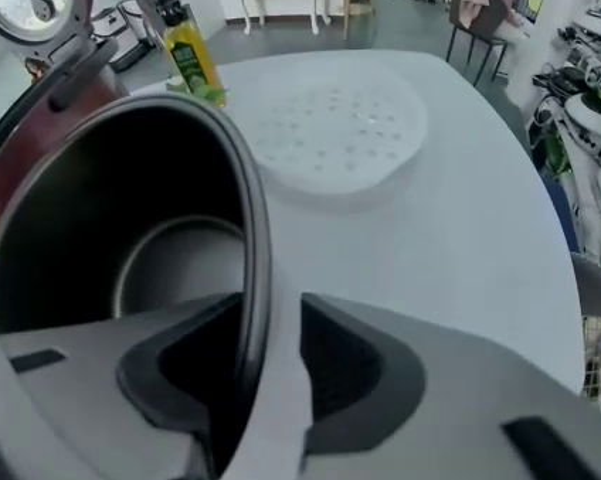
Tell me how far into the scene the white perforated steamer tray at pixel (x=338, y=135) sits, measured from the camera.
24.5 centimetres
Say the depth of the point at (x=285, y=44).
167.3 centimetres
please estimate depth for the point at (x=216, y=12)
185.0 centimetres
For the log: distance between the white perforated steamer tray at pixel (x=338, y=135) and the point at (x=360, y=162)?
5.1 centimetres
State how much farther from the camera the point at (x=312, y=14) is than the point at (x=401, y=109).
124.7 centimetres
